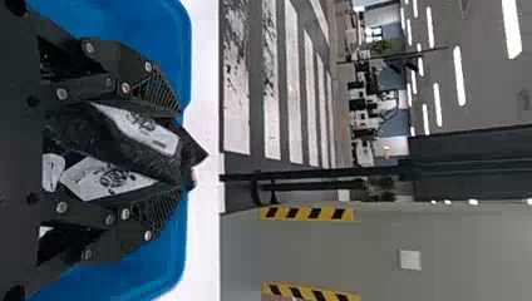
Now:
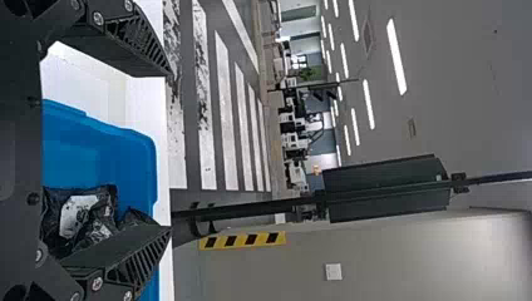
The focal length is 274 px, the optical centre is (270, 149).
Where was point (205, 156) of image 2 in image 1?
[269, 123]
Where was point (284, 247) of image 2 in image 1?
[351, 225]
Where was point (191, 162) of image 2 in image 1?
[255, 128]
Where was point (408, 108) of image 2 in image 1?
[521, 75]
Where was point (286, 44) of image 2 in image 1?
[360, 14]
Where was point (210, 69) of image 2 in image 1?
[278, 32]
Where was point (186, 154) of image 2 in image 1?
[250, 119]
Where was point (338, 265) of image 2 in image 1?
[416, 253]
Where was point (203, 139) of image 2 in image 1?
[268, 106]
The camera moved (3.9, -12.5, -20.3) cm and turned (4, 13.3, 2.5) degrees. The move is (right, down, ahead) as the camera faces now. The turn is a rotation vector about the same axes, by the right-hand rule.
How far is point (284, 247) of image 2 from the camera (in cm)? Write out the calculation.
Match in image 1: (351, 225)
Lens distortion: small
With the camera's turn undone = (351, 225) rotated by (-4, -13.3, -2.5) degrees = (290, 240)
Disparity in y = 240 - 247 = -7 px, too small to triangulate
Depth ≈ 233.8 cm
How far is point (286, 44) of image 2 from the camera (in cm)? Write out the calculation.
Match in image 1: (360, 14)
Lens distortion: small
With the camera's turn undone = (360, 14) rotated by (-4, -13.3, -2.5) degrees = (287, 40)
Disparity in y = 40 - 44 = -4 px, too small to triangulate
Depth ≈ 786.6 cm
